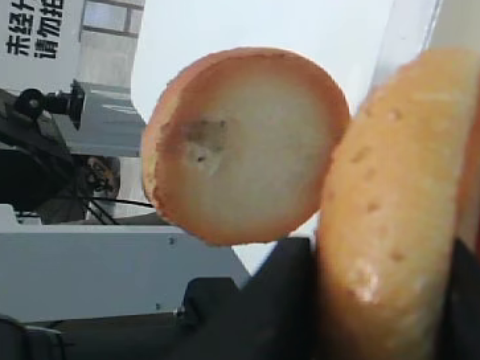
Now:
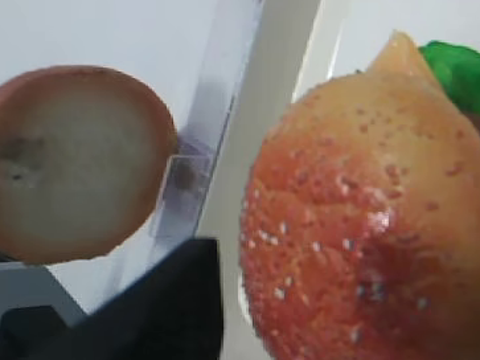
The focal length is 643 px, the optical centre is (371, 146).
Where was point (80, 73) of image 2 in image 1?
[260, 57]
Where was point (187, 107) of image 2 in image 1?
[363, 94]
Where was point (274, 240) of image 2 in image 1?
hidden
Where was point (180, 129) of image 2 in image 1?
[354, 114]
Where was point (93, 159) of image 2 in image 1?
[270, 144]
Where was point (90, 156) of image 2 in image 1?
[267, 141]
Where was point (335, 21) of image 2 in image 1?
out of view
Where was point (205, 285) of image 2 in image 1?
on the gripper
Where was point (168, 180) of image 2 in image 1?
hidden
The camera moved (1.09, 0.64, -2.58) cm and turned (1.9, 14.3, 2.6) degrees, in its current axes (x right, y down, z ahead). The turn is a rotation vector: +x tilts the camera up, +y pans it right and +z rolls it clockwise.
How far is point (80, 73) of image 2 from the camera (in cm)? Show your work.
Match in image 1: (260, 57)
Lens distortion: small
Corrected for the turn = (260, 57) rotated by (-1.9, -14.3, -2.6) degrees = (80, 82)
Parallax in y = 82 - 73 = 9 px, too small to triangulate
Estimated depth ≈ 28.3 cm
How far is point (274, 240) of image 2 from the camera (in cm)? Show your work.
Match in image 1: hidden, so can't triangulate
Estimated depth ≈ 16.7 cm
